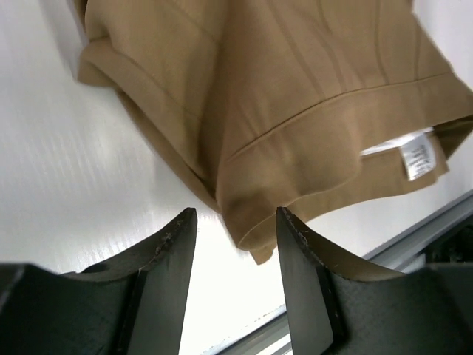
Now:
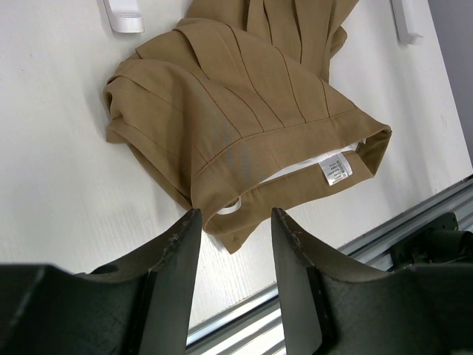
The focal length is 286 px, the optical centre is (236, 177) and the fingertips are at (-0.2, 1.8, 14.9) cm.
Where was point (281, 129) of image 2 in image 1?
[363, 91]
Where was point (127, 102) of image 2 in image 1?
[120, 10]
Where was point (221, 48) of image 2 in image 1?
out of view
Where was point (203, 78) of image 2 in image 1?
out of view
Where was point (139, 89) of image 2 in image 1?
out of view
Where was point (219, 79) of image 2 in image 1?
out of view
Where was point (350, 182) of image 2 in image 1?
[432, 176]
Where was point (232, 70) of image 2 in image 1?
out of view
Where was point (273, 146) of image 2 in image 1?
[355, 117]
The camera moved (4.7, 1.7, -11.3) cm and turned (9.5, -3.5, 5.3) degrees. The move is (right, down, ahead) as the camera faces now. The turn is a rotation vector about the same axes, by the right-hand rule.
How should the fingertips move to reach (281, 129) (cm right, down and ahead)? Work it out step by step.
Same point in image 1: (363, 91)
Lens distortion: small
Corrected for the turn = (363, 91) rotated by (-9.5, 3.5, -5.3) degrees = (373, 127)
Shift in x = 373 - 281 = 92 px
Pixels from centre = 373 - 236 = 137 px
Depth = (focal length * move right - pixels from centre * move ahead) / shift = (286 * 4.7 - 137 * (-11.3)) / 92 = (1344.2 - (-1548.1)) / 92 = 2892.3 / 92 = 31.4 cm
Right of the camera = (x - centre x) * depth / focal length = (281 - 236) * 31.4 / 286 = 4.9 cm
Down from the camera = (y - centre y) * depth / focal length = (129 - 177) * 31.4 / 286 = -5.3 cm
Offset = (right, down, depth) - fingertips = (4.9, -5.3, 31.4) - (-0.2, 1.8, 14.9) = (5.1, -7.1, 16.5) cm
Between the fingers? no
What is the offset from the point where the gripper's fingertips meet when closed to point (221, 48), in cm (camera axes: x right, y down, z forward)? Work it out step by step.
Same point in image 1: out of view, so can't triangulate
Estimated depth ≈ 31.0 cm
Right of the camera = (x - centre x) * depth / focal length = (221 - 236) * 31.0 / 286 = -1.6 cm
Down from the camera = (y - centre y) * depth / focal length = (48 - 177) * 31.0 / 286 = -14.0 cm
Offset = (right, down, depth) - fingertips = (-1.6, -14.0, 31.0) - (-0.2, 1.8, 14.9) = (-1.4, -15.8, 16.1) cm
Between the fingers? no
